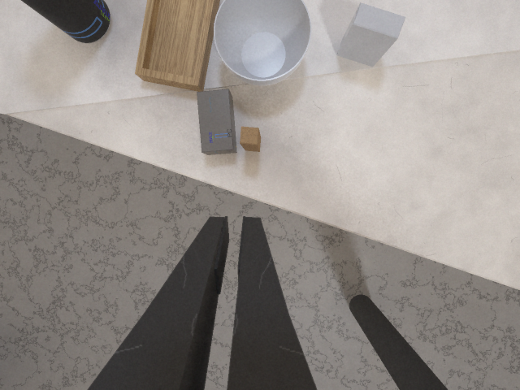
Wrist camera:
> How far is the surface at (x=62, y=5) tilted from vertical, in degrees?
0
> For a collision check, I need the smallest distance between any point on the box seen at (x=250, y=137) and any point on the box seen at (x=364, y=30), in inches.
4.6
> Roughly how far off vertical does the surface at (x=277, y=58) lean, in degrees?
90
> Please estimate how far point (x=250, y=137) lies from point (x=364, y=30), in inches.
5.3
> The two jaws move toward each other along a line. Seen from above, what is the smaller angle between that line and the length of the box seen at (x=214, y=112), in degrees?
85
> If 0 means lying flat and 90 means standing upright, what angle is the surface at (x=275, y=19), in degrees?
52
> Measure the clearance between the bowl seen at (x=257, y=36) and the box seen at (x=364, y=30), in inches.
1.3
